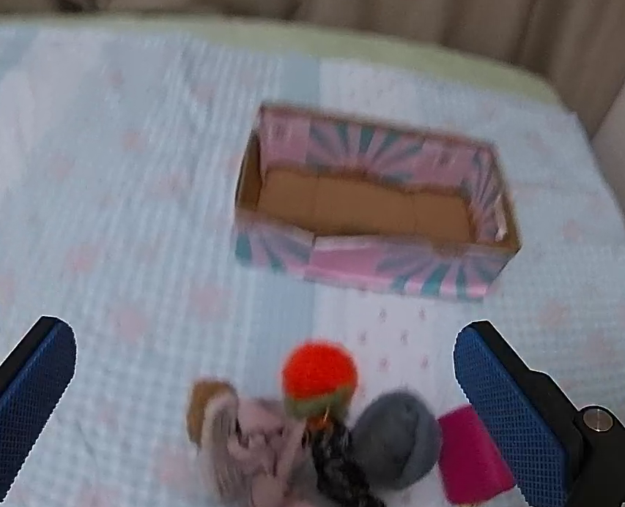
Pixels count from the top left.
<question>In this image, is the surface at [385, 22] over 1900 mm away from the camera? Yes or no?</question>
<answer>no</answer>
<question>Is the orange pompom ball at [319, 379] further back in the scene than the light blue quilted cover at [9, 223]? Yes or no?</question>
<answer>no</answer>
<question>Checking: how far is the surface at [279, 386] from my camera right now? I need it in millimeters. No need to be exact. Leave out the unit.</question>
<answer>429</answer>
